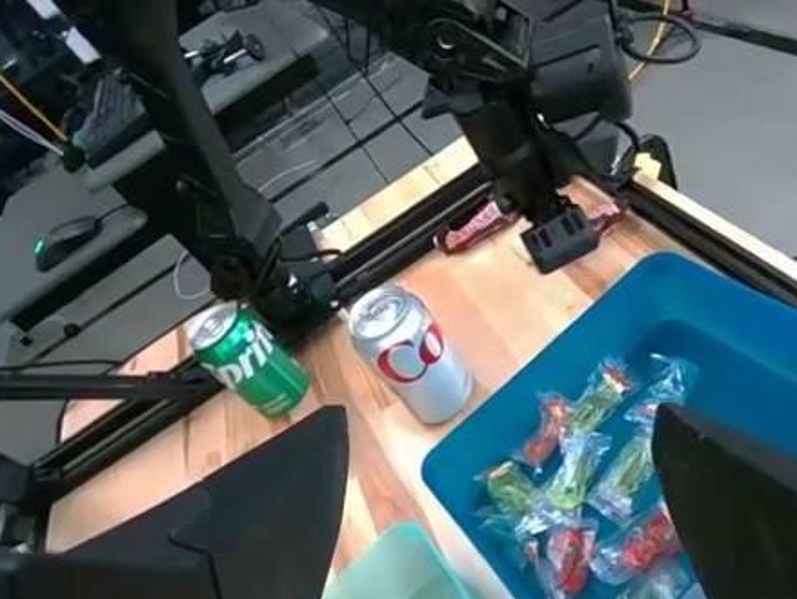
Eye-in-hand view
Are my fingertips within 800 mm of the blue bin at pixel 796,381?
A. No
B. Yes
B
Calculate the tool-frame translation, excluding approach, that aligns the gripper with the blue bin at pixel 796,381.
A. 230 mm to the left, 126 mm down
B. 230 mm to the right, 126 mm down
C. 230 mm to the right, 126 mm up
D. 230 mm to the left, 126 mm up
B
